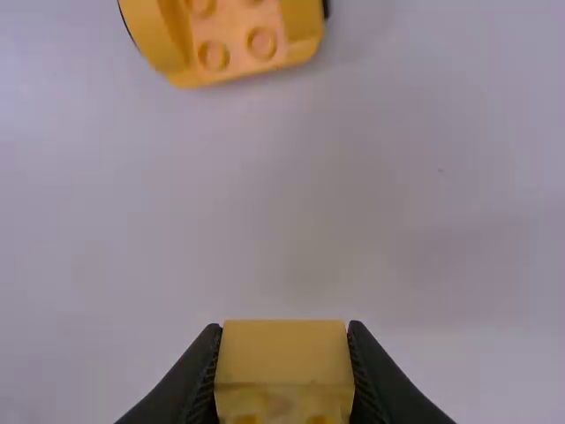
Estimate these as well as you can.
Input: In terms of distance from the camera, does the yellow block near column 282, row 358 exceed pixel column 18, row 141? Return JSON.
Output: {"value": false}
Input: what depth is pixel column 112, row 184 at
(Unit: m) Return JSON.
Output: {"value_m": 0.147}
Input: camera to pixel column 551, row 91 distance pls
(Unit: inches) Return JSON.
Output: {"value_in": 4.6}
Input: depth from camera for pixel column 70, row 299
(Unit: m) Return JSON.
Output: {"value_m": 0.172}
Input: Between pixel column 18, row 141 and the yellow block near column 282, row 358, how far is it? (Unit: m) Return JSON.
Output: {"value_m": 0.143}
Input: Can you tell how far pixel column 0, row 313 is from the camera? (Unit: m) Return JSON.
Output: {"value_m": 0.181}
